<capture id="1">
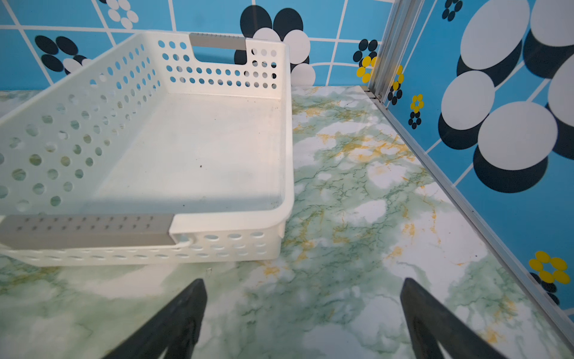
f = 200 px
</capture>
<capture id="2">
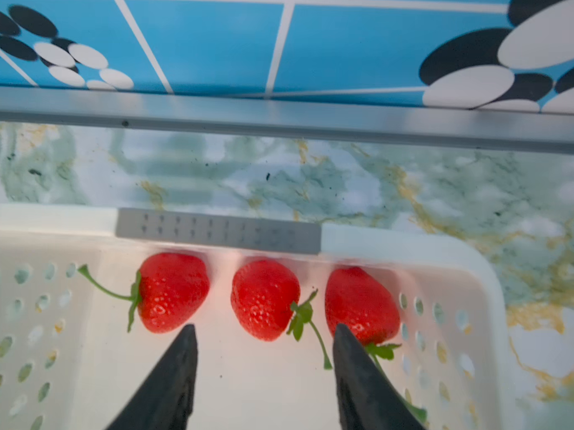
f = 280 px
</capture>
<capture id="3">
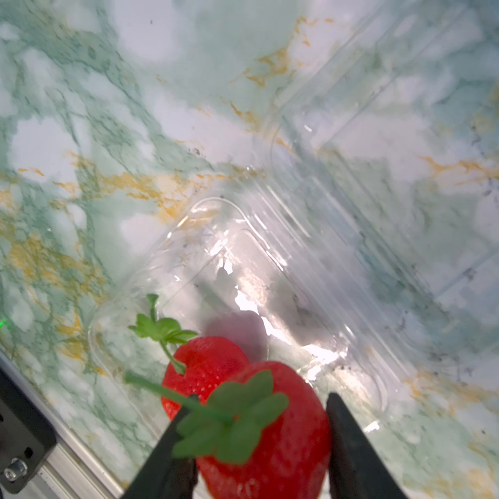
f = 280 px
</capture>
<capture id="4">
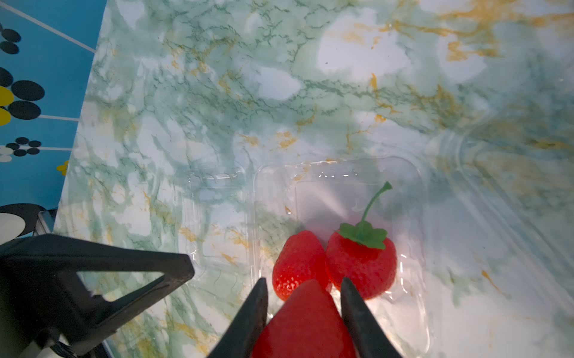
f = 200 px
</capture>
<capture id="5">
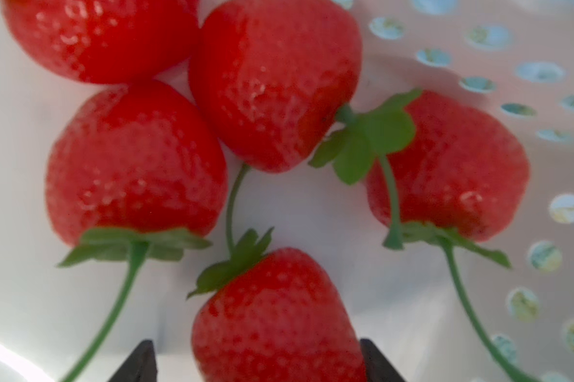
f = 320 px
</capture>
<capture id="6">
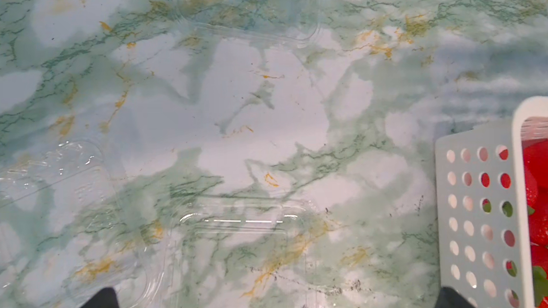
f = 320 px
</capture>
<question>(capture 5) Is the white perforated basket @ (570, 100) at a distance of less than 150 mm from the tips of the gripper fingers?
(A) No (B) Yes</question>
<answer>B</answer>
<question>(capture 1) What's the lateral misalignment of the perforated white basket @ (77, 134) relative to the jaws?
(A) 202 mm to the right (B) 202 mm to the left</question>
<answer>B</answer>
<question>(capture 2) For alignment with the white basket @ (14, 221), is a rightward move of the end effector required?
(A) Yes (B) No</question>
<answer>B</answer>
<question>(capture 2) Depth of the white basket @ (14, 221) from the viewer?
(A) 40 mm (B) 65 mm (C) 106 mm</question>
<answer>C</answer>
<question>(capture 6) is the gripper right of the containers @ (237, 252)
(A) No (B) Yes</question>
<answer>B</answer>
